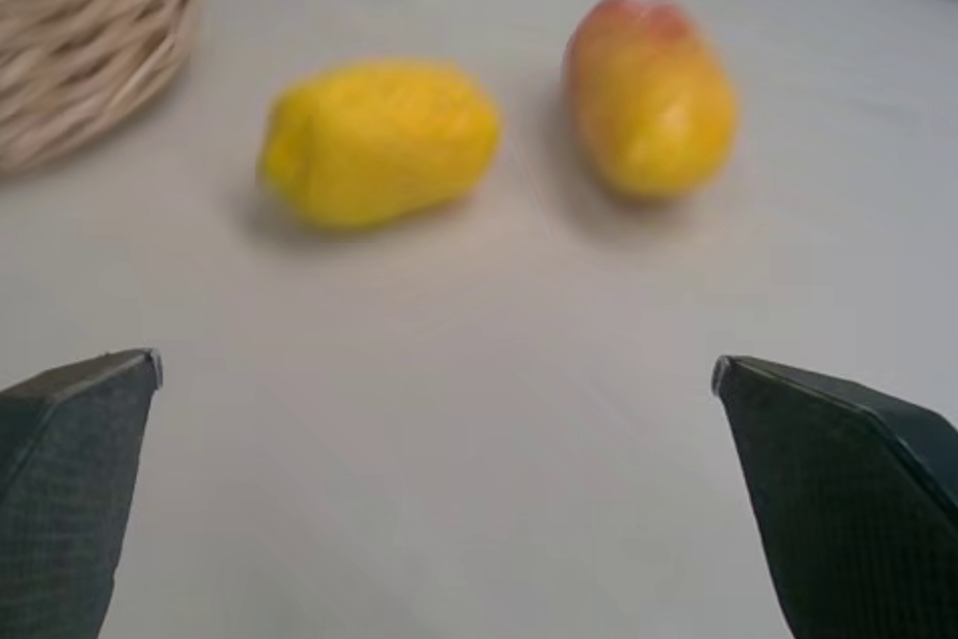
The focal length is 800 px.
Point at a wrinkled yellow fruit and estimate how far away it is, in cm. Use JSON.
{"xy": [372, 143], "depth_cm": 22.7}
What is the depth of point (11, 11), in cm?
21.2
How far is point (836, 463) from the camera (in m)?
0.075
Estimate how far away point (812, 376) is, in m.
0.085
